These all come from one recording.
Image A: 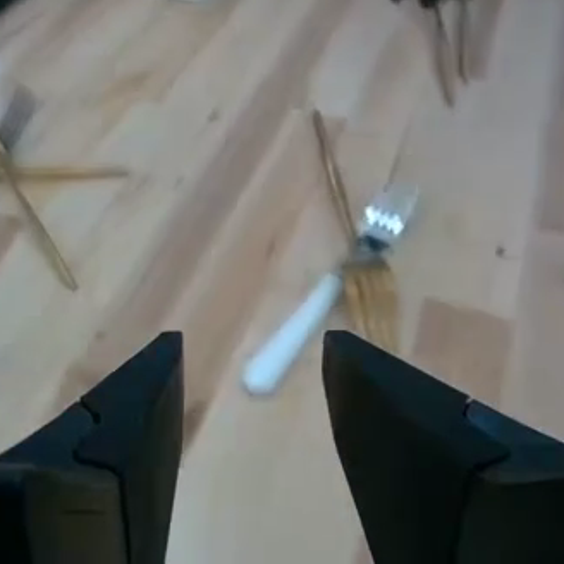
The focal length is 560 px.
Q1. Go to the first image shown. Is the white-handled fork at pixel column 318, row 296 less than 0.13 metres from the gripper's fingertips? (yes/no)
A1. no

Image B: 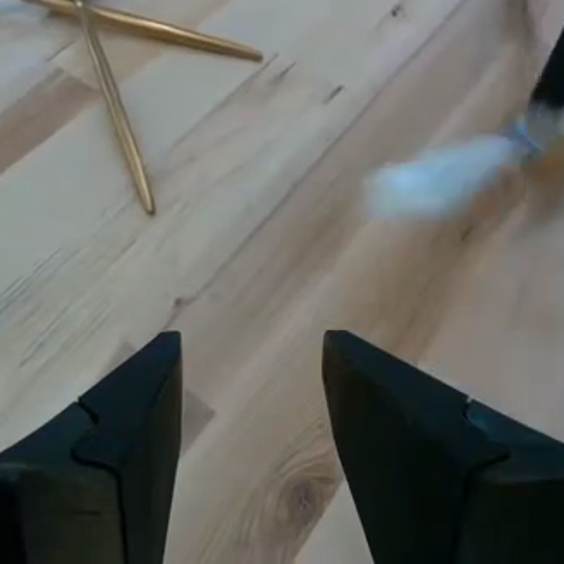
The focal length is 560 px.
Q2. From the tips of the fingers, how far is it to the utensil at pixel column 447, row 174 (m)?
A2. 0.171 metres

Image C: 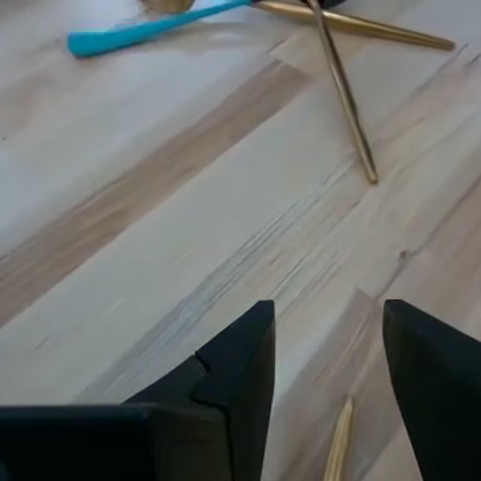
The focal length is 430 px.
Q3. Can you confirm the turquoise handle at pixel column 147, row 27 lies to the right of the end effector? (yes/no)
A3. no

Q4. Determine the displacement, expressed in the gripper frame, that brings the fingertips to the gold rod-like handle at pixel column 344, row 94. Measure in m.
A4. right by 0.017 metres, up by 0.052 metres and forward by 0.143 metres

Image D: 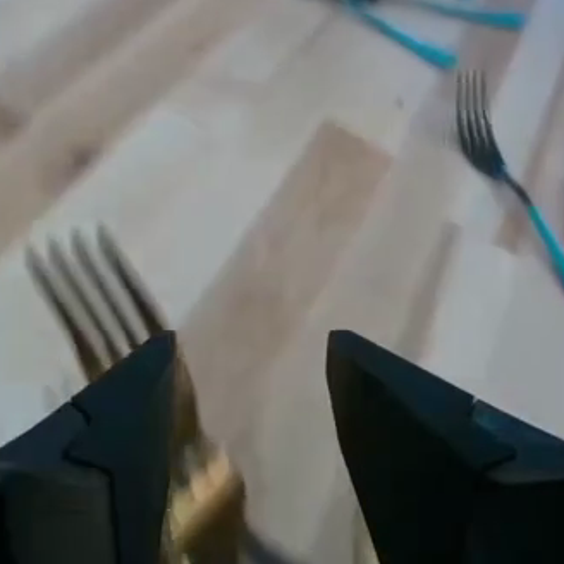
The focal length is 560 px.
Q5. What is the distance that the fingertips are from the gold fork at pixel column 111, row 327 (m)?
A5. 0.151 metres

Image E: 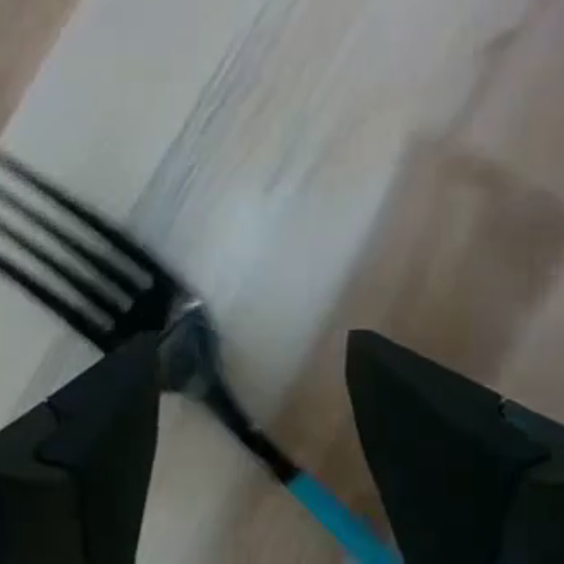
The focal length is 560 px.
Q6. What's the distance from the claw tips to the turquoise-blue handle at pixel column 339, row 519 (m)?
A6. 0.046 metres

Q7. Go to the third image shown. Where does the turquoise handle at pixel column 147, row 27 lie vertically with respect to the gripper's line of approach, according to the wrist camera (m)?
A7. up by 0.090 metres

